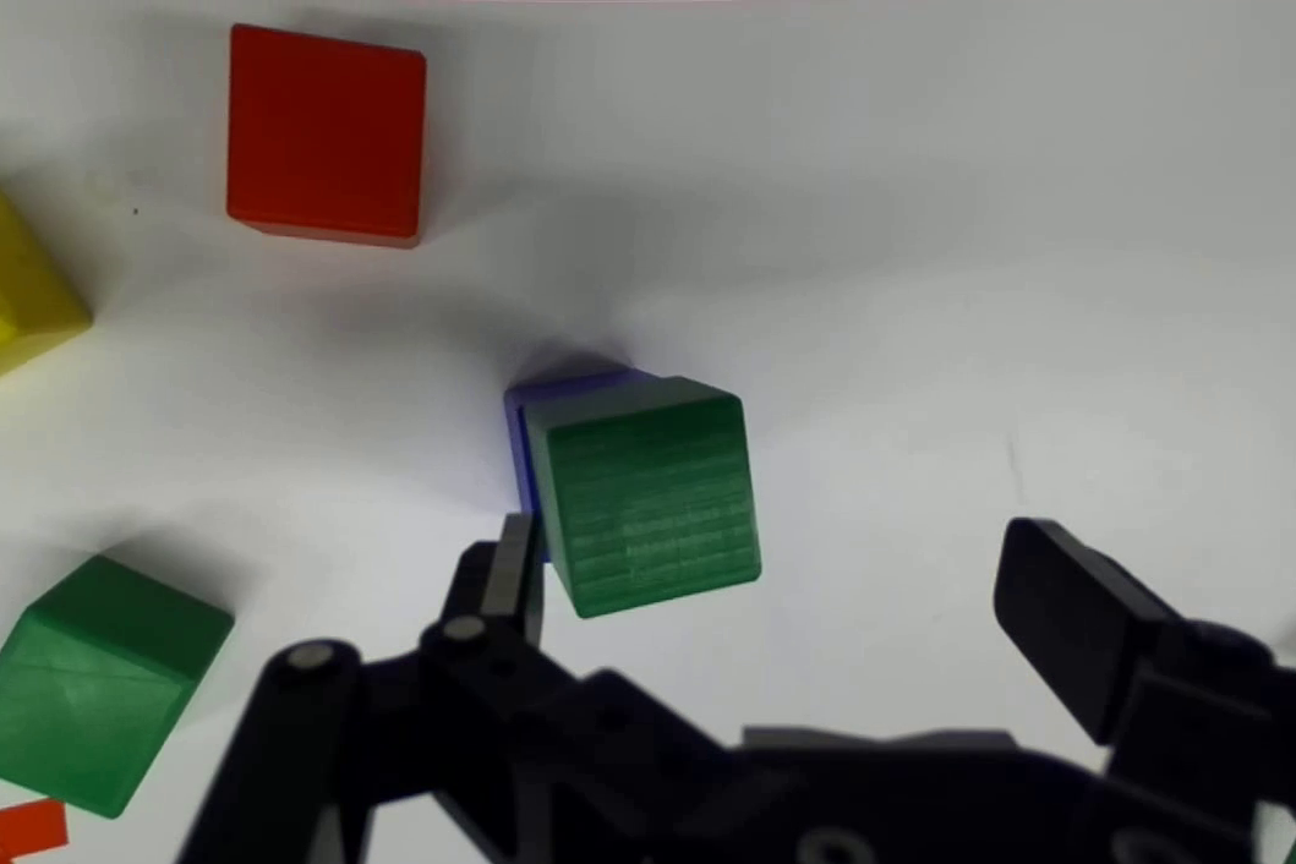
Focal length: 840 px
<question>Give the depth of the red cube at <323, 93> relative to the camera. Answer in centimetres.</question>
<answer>Approx. 22.2 centimetres</answer>
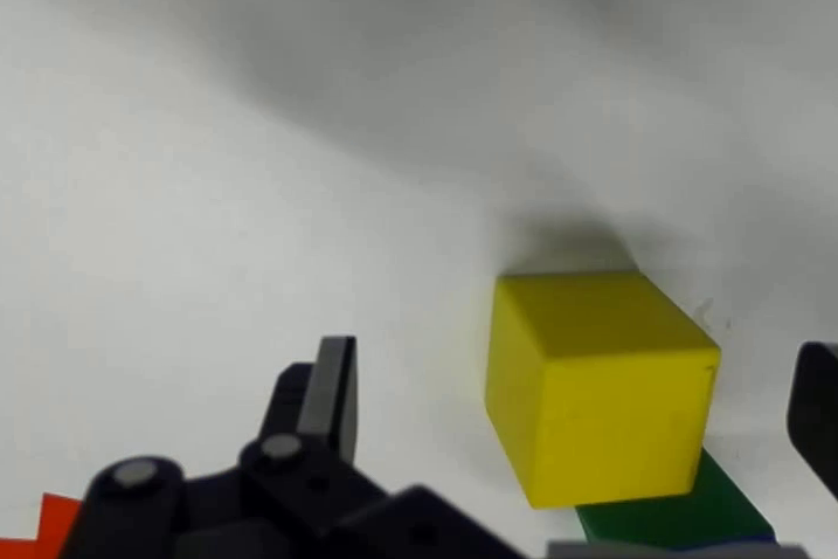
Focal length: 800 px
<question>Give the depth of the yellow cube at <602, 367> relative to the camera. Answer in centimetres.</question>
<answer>Approx. 20.8 centimetres</answer>
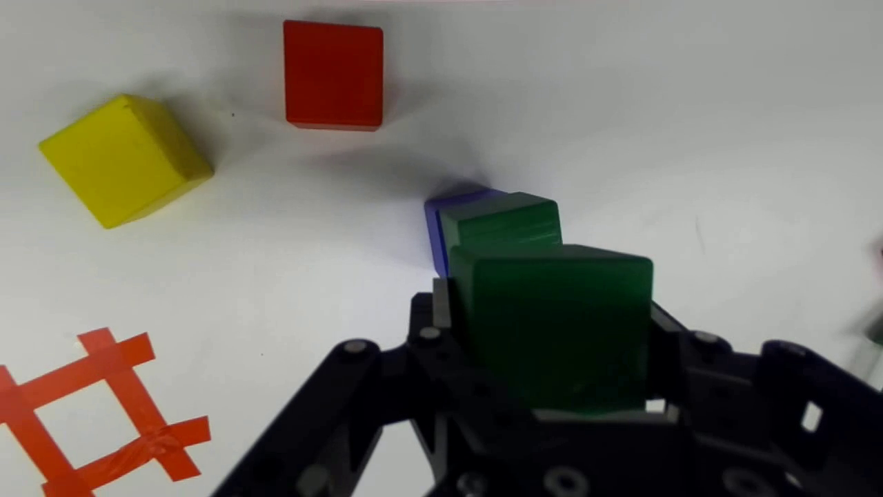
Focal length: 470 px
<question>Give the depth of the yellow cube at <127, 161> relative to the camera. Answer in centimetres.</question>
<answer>Approx. 23.4 centimetres</answer>
